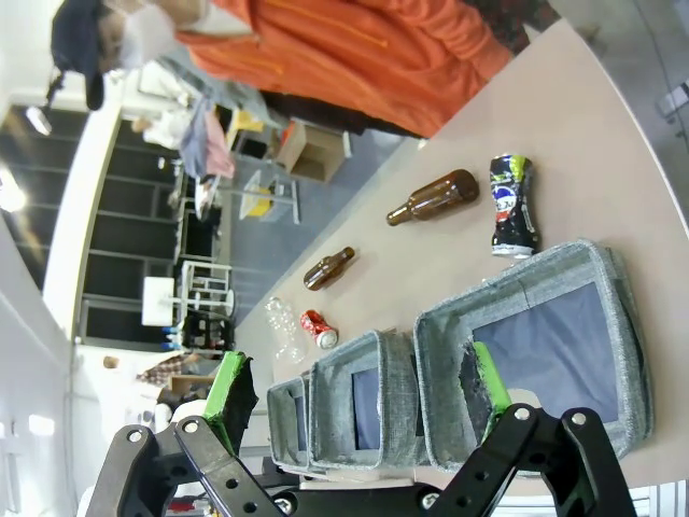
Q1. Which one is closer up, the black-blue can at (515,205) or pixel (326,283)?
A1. the black-blue can at (515,205)

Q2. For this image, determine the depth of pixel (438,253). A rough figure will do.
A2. 64cm

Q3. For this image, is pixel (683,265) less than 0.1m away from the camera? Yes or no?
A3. no

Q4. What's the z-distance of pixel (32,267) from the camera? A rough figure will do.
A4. 405cm

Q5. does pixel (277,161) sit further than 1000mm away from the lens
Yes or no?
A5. yes

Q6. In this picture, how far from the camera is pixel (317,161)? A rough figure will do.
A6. 288cm

